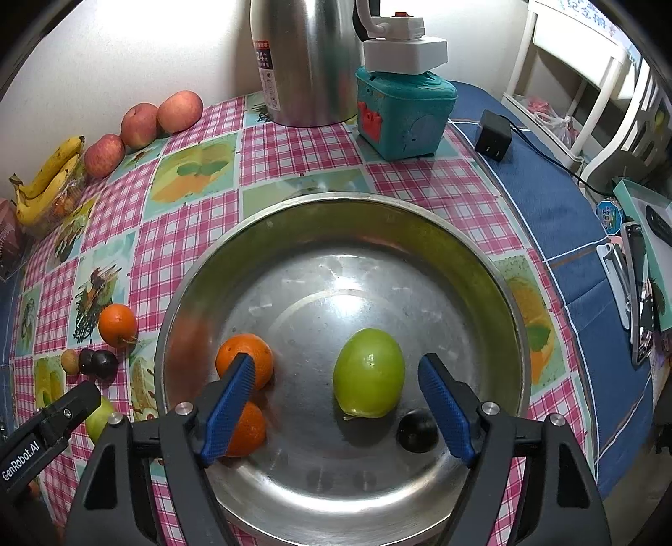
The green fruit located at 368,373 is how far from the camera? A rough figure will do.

0.12 meters

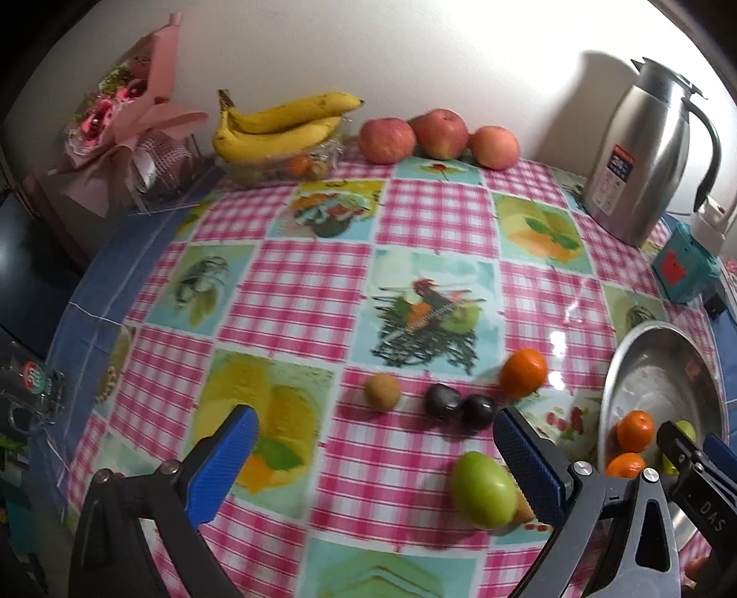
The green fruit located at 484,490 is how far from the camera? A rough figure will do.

0.13 meters

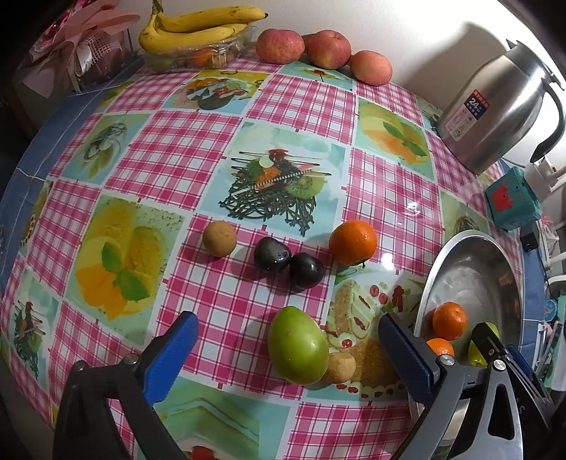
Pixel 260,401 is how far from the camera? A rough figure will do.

0.13 meters

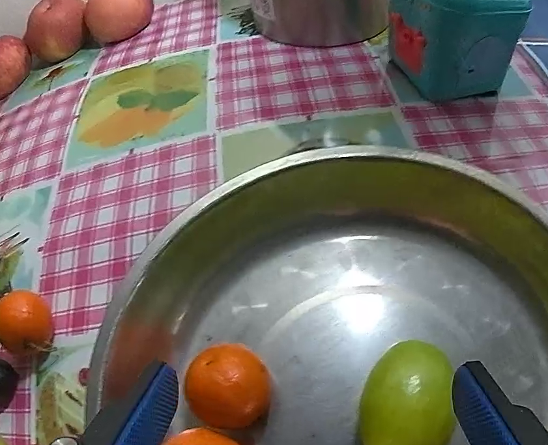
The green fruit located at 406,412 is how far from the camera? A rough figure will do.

0.12 meters

